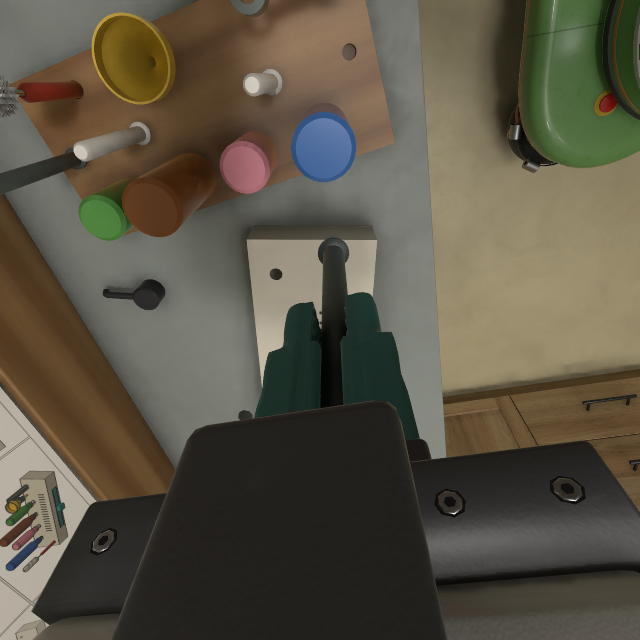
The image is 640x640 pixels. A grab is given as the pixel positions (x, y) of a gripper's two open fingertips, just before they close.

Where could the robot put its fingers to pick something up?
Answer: [[223, 126], [278, 191]]

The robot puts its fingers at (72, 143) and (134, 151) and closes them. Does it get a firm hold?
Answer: Yes

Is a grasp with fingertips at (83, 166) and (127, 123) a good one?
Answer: Yes

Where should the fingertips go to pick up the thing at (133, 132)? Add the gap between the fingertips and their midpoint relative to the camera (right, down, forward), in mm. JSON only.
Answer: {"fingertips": [[84, 121], [123, 167]], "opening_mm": 36, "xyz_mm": [-153, -124, 278]}

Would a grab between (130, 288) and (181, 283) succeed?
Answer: No

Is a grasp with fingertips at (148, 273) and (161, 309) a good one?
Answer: Yes

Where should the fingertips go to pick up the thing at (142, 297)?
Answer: [[139, 263], [147, 316]]

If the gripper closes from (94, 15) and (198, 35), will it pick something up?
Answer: Yes

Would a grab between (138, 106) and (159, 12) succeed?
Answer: Yes

